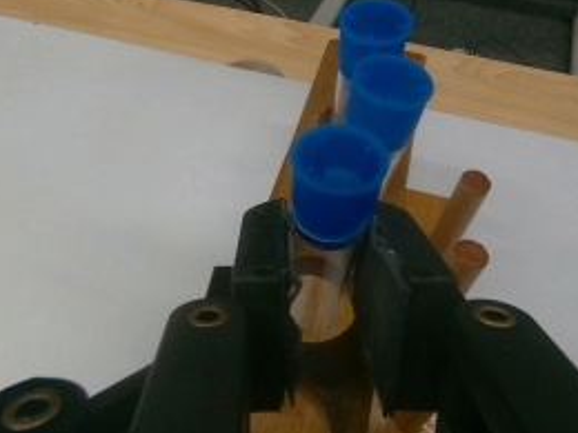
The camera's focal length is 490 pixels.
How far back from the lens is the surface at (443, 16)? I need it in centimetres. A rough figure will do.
154
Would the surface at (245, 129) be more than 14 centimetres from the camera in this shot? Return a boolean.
true
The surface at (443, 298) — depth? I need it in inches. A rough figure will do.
3
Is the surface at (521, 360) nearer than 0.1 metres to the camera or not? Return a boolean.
true
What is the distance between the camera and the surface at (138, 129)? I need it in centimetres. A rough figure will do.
27
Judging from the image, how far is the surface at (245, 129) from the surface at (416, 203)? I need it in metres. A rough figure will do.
0.11
